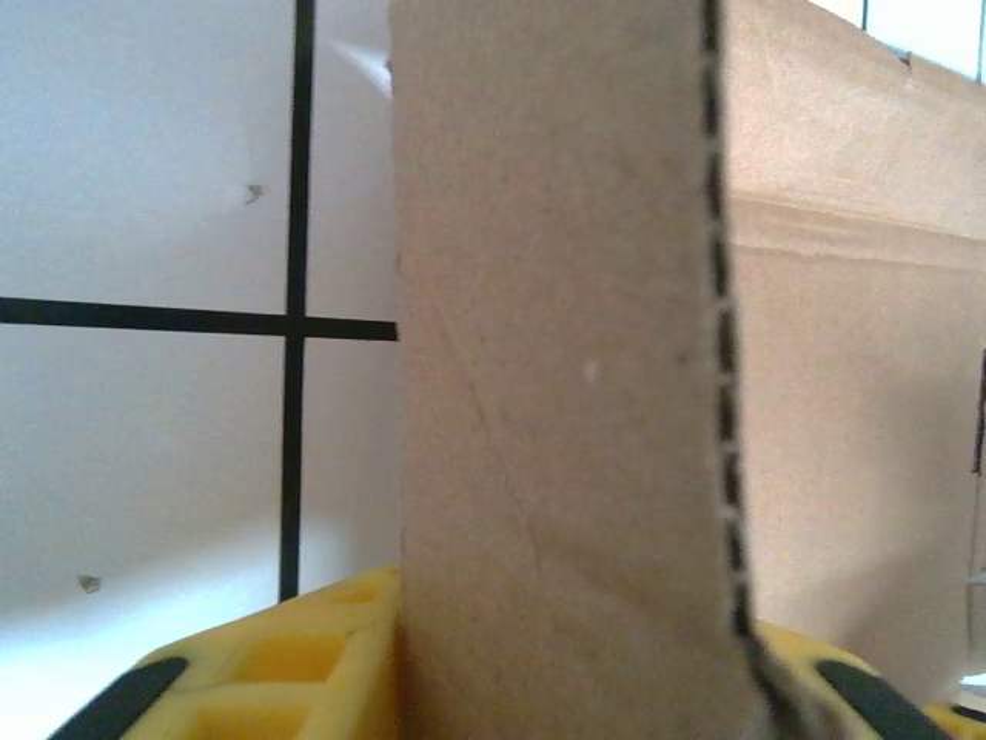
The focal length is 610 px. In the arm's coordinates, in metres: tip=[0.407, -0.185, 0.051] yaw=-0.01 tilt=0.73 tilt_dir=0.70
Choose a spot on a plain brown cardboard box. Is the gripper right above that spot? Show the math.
Plain brown cardboard box: at (570, 594)
Going straight down, the gripper lands at: (389, 534)
Gap right in the picture ~ -0.015 m, ignoring height (the point only appears right of the landing spot because of the viewpoint)
Gap up in the picture ~ 0.014 m, ignoring height (the point only appears below the landing spot because of the viewpoint)
Picture right, in the arm's axes = (cos(yaw), sin(yaw)) = (cos(-0.01), sin(-0.01)) = (1.000, -0.010)
Picture up, in the arm's axes = (-sin(yaw), cos(yaw)) = (0.010, 1.000)
Move = gap right * picture right + gap up * picture up = -0.015 * (1.000, -0.010) + 0.014 * (0.010, 1.000) = (-0.015, 0.014) m
Goal = tip + move = (0.407, -0.185) + (-0.015, 0.014) = (0.392, -0.171) m
Length of the move = sqrt((-0.015)**2 + 0.014**2) = 0.021 m
Lined up (within 0.02 m)? 0.021 >= 0.02, so no
